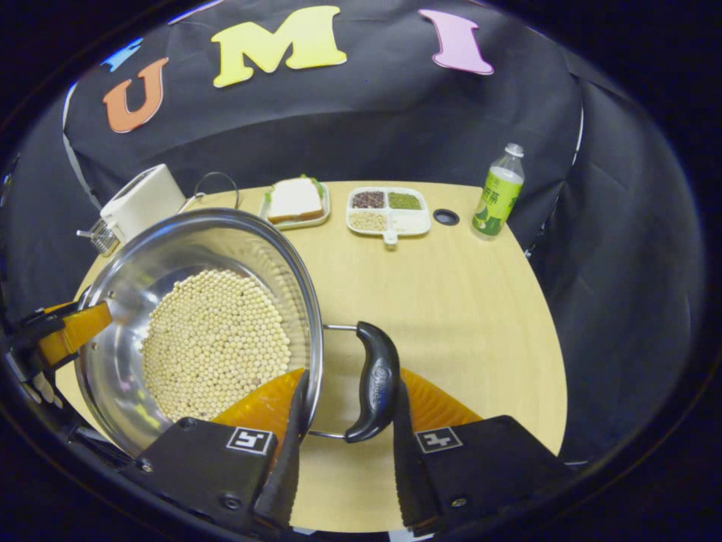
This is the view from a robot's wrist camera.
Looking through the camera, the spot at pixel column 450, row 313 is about 12.7 in away.
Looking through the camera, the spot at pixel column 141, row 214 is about 14.8 in away.
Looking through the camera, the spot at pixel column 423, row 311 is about 12.9 in away.
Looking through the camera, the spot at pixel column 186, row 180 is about 23.9 in away.
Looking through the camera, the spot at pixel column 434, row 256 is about 15.5 in away.
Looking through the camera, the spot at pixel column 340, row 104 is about 19.0 in away.
